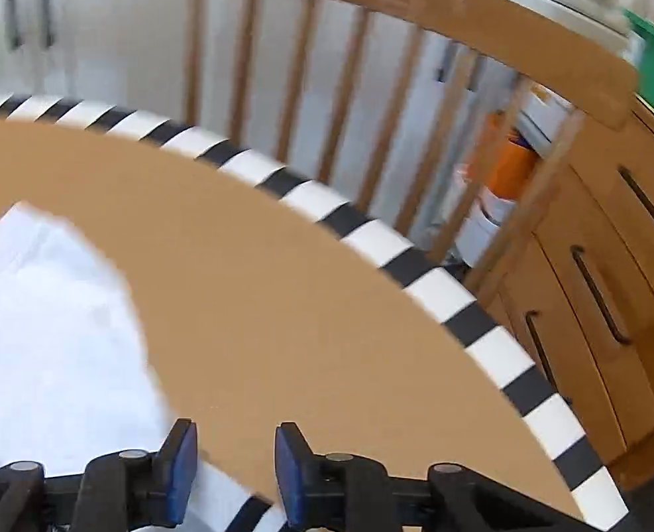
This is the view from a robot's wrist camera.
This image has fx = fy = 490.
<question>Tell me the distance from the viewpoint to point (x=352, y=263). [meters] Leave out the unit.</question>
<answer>0.253</answer>
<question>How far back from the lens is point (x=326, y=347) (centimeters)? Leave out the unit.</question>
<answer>21.2</answer>
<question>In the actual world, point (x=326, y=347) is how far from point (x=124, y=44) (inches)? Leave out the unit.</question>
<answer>33.5</answer>
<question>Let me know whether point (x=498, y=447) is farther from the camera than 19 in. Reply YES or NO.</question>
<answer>NO.</answer>
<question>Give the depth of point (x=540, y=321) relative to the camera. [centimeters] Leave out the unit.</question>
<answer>72.4</answer>
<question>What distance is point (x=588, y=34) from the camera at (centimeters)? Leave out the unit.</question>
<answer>91.0</answer>
